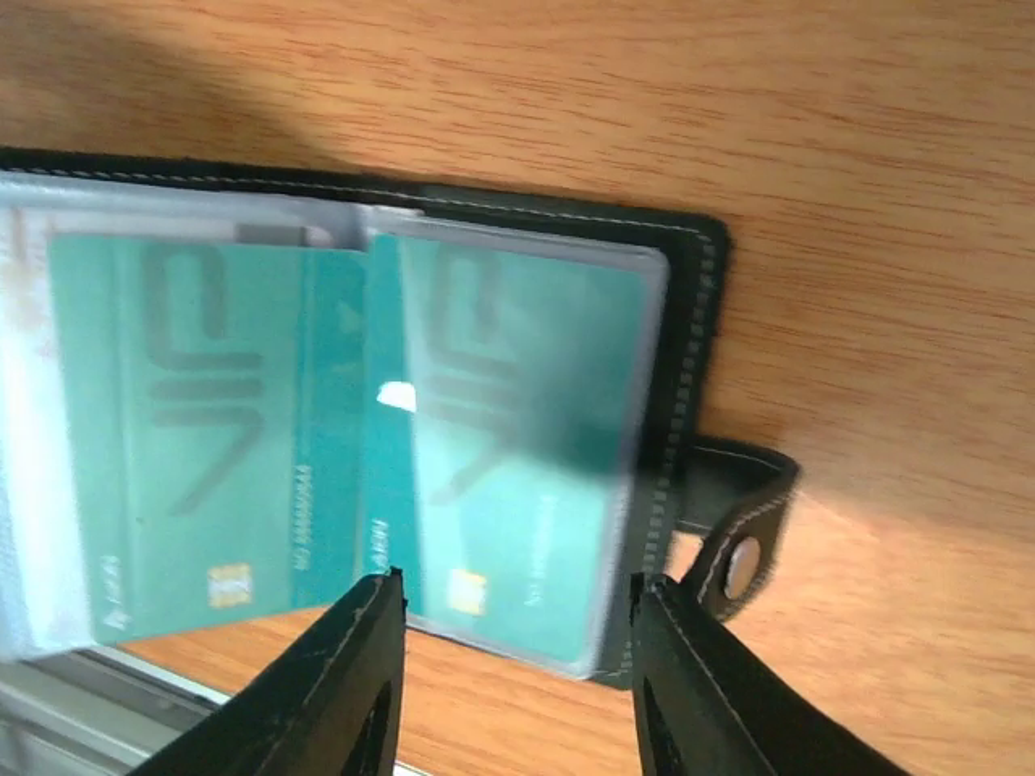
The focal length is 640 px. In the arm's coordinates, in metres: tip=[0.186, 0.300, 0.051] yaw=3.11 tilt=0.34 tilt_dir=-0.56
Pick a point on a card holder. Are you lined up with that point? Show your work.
Card holder: at (717, 489)
Going straight down, the gripper lands at: (568, 505)
Offset right in the picture: about 0.029 m
Offset up in the picture: about 0.005 m
Picture right, in the arm's axes = (cos(yaw), sin(yaw)) = (cos(3.11), sin(3.11)) = (-1.000, 0.032)
Picture up, in the arm's axes = (-sin(yaw), cos(yaw)) = (-0.032, -1.000)
Move = offset right * picture right + offset up * picture up = 0.029 * (-1.000, 0.032) + 0.005 * (-0.032, -1.000) = (-0.029, -0.004) m
Goal = tip + move = (0.186, 0.300) + (-0.029, -0.004) = (0.157, 0.296) m
Length of the move = sqrt((-0.029)^2 + (-0.004)^2) = 0.029 m
Lined up (within 0.02 m)? 0.029 >= 0.02, so no
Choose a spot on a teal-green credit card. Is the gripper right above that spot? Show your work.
Teal-green credit card: at (511, 343)
Going straight down, the gripper lands at: (568, 505)
Offset right in the picture: about -0.011 m
Offset up in the picture: about 0.033 m
Picture right, in the arm's axes = (cos(yaw), sin(yaw)) = (cos(3.11), sin(3.11)) = (-1.000, 0.032)
Picture up, in the arm's axes = (-sin(yaw), cos(yaw)) = (-0.032, -1.000)
Move = offset right * picture right + offset up * picture up = -0.011 * (-1.000, 0.032) + 0.033 * (-0.032, -1.000) = (0.010, -0.033) m
Goal = tip + move = (0.186, 0.300) + (0.010, -0.033) = (0.196, 0.267) m
Length of the move = sqrt(0.010^2 + (-0.033)^2) = 0.034 m
Lined up (within 0.02 m)? 0.034 >= 0.02, so no
